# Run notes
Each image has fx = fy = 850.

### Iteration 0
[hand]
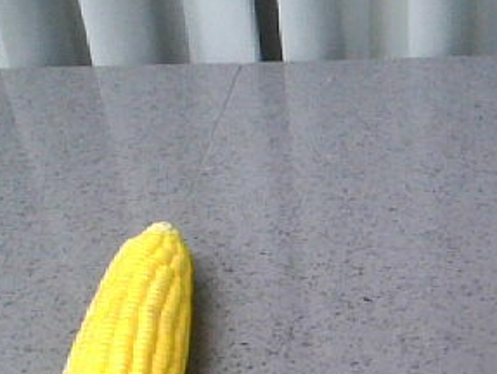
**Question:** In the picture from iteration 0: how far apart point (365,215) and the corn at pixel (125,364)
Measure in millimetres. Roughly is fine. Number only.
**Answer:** 219


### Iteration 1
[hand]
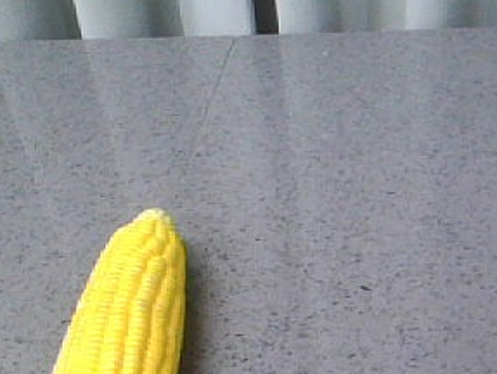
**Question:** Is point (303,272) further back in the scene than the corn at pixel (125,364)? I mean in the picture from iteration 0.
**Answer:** yes

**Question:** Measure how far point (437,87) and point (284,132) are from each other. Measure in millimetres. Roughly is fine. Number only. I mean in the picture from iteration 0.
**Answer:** 140

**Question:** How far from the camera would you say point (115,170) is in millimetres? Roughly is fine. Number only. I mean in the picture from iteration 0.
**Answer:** 618

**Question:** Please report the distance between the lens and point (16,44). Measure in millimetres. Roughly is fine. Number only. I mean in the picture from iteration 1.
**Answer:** 789

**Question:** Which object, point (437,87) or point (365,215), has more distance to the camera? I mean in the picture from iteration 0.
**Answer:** point (437,87)

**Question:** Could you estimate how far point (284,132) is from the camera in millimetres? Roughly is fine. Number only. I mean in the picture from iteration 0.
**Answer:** 647

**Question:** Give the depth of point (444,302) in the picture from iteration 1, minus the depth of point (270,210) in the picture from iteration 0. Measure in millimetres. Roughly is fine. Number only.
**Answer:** -121

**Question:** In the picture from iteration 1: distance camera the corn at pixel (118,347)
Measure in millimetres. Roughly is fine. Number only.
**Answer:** 358

